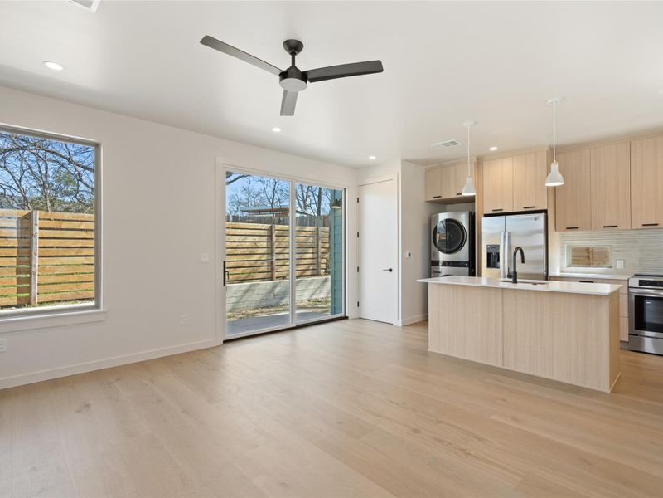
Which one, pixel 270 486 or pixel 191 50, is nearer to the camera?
pixel 270 486

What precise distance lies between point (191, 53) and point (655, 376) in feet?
16.1

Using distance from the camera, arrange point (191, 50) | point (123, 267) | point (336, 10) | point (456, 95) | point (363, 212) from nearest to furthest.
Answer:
point (336, 10), point (191, 50), point (456, 95), point (123, 267), point (363, 212)

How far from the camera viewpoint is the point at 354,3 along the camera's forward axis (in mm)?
2003

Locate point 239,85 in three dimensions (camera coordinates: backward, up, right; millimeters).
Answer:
(-3057, 1422, -791)

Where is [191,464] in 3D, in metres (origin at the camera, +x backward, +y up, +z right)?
(-2.02, -1.23, -0.80)

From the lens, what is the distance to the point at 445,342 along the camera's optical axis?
12.7 feet

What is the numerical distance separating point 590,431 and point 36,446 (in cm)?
355

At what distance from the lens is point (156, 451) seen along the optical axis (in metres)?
2.15

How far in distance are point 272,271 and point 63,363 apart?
2.49 metres

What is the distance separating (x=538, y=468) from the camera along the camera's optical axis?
1860 millimetres

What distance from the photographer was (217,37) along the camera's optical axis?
7.85 feet

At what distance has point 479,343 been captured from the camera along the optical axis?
3.58 m

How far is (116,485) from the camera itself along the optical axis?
186 centimetres

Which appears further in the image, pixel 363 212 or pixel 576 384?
pixel 363 212

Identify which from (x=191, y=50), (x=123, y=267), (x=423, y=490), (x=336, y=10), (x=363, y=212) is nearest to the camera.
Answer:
(x=423, y=490)

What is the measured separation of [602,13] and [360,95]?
5.85 ft

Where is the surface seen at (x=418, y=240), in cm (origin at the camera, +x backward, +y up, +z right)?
(-575, 15, 147)

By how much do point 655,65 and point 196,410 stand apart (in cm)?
441

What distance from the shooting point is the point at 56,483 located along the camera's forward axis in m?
1.89

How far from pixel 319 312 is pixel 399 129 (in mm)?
3172

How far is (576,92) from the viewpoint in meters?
3.02

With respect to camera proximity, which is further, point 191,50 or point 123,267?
point 123,267
